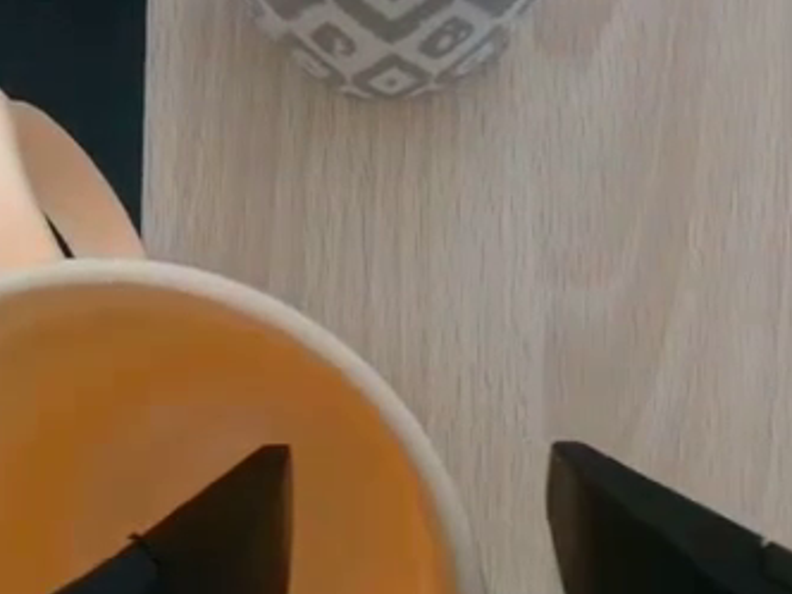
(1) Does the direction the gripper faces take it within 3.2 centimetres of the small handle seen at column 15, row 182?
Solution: No.
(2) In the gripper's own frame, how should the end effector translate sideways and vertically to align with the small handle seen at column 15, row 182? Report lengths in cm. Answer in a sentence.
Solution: To center the small handle seen at column 15, row 182 on the tool axis, the gripper moves 5.4 centimetres left and 3.9 centimetres up.
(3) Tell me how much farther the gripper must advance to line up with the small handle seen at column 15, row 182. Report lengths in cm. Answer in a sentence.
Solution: Along the gripper's pointing direction, the small handle seen at column 15, row 182 lies ahead of the fingertips by 0.8 centimetres.
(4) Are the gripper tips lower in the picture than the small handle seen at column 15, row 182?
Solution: Yes.
